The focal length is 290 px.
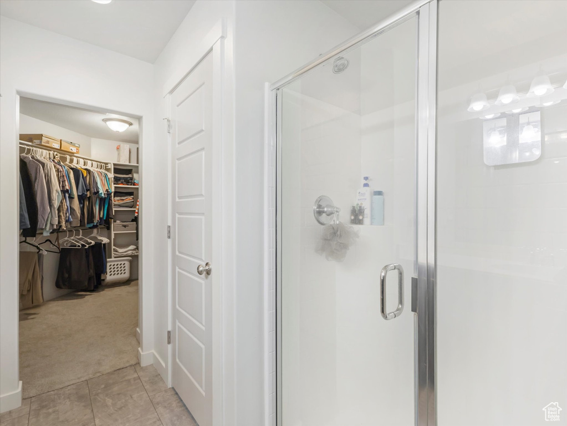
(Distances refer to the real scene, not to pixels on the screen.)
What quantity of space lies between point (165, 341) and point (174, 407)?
17.5 inches

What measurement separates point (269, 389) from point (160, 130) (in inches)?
75.8

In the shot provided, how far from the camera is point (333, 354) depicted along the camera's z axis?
4.66 ft

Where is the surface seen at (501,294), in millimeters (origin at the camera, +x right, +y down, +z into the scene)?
(923, 346, 1222)

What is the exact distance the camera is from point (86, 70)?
2.12 meters

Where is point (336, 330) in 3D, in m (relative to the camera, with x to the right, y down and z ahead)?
(0.26, 0.58, 1.42)

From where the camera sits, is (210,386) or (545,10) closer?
(545,10)

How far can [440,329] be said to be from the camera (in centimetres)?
129

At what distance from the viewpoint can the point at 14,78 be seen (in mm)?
1833

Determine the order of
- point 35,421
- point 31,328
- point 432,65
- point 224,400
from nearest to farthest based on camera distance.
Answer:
point 432,65 < point 224,400 < point 35,421 < point 31,328

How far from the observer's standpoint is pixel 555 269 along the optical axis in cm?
111

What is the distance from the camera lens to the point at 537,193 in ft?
3.77

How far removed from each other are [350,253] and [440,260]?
1.25ft

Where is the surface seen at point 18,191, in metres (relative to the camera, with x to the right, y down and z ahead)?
(-1.74, -0.14, 1.89)

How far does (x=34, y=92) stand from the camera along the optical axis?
74.6 inches

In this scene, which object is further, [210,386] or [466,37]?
[210,386]

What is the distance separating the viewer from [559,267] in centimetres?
110

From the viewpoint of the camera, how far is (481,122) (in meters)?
1.17

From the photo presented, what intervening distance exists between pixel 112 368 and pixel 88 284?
104 inches

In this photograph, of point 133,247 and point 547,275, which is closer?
point 547,275

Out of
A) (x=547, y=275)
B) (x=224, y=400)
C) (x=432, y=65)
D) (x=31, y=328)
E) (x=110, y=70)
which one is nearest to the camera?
(x=432, y=65)

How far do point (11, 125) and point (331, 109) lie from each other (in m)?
2.00

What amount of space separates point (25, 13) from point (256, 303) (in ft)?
7.41
